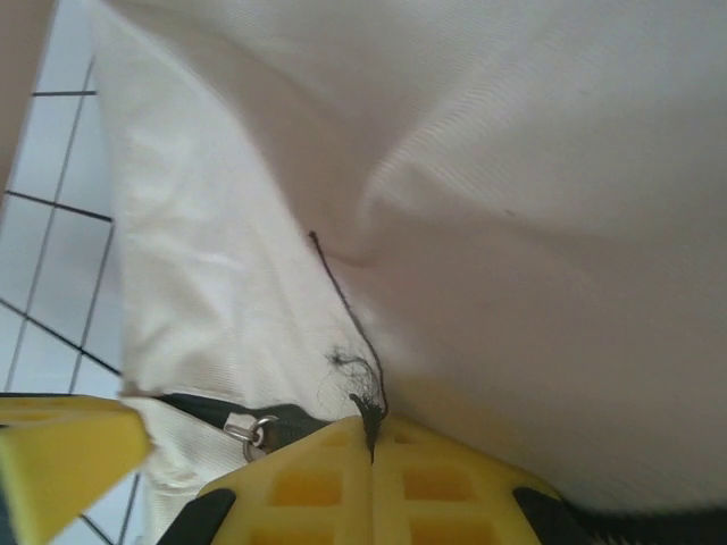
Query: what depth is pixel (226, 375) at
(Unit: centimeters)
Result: 12.8
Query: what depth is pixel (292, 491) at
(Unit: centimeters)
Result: 7.1
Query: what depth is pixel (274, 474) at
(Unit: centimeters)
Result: 6.9
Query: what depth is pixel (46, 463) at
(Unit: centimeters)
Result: 12.4
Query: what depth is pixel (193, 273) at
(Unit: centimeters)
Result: 14.0
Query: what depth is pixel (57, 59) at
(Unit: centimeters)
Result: 42.3
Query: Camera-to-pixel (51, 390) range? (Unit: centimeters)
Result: 34.9
